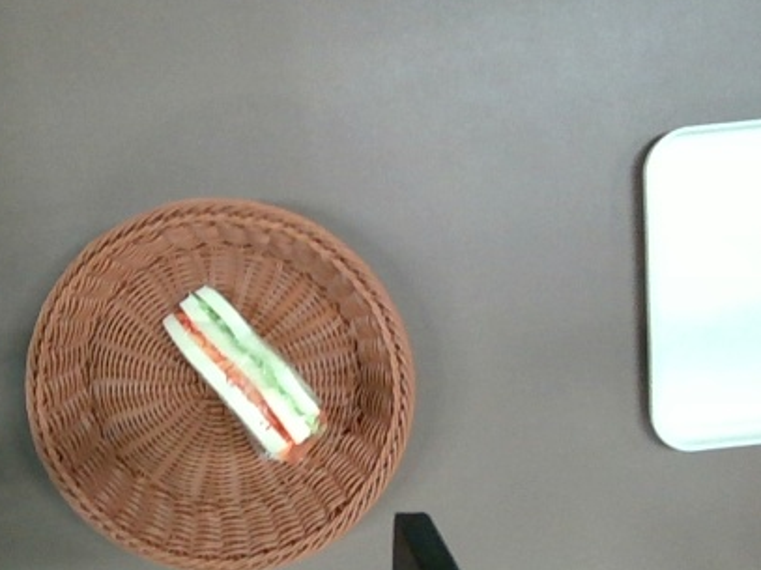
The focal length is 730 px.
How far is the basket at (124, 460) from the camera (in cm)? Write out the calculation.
True span ≈ 30.1 cm
Opposite edges: (25, 386), (414, 386)
Apparent span = 414 - 25 = 389 px
Depth = focal length × true span / apparent span = 730 × 30.1 / 389 = 56.5 cm
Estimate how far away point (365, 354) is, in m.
0.585
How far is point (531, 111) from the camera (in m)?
0.573
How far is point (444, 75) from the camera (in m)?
0.571
